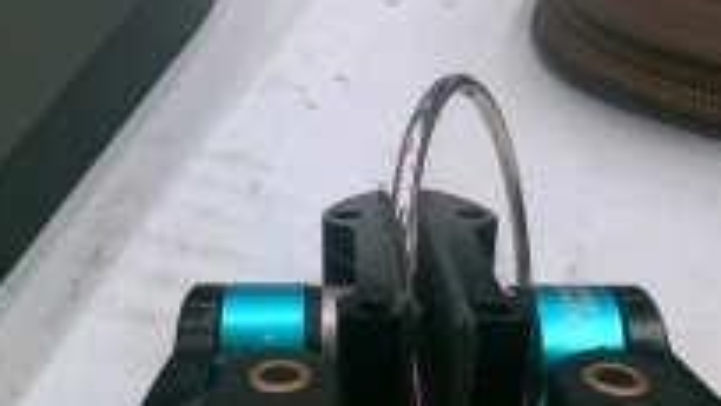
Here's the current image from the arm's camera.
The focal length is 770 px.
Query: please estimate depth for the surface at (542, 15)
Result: approx. 24.5 centimetres
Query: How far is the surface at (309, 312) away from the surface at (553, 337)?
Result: approx. 2.6 centimetres
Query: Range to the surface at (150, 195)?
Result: approx. 21.4 centimetres
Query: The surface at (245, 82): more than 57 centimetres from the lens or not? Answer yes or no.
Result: no
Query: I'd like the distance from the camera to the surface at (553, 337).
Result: approx. 8.2 centimetres
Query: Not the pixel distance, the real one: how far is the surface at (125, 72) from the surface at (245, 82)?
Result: approx. 3.8 centimetres
